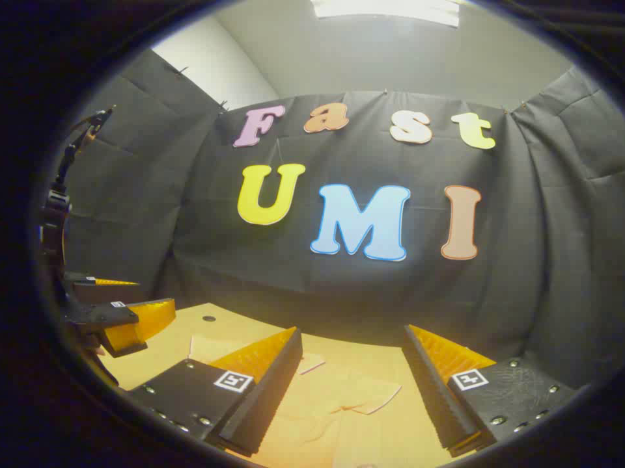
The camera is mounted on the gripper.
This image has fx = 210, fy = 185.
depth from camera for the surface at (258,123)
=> Its depth is about 104.7cm.
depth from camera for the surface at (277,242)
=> Its depth is about 81.8cm.
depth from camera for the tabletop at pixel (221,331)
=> Its depth is about 60.4cm.
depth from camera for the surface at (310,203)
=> Its depth is about 81.5cm.
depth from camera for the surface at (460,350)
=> Its depth is about 7.9cm.
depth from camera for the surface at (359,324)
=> Its depth is about 66.5cm.
